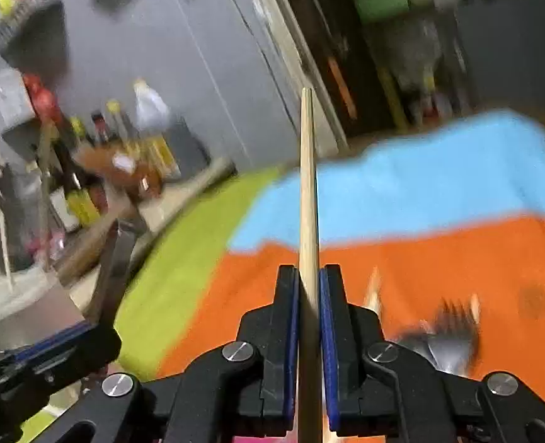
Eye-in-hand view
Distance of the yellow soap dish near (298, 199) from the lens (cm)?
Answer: can't see any yellow soap dish
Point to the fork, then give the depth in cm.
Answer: (452, 334), 20.2 centimetres
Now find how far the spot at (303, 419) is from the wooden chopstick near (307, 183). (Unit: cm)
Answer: 9.2 centimetres
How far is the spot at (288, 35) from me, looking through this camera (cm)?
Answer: 71.4 centimetres
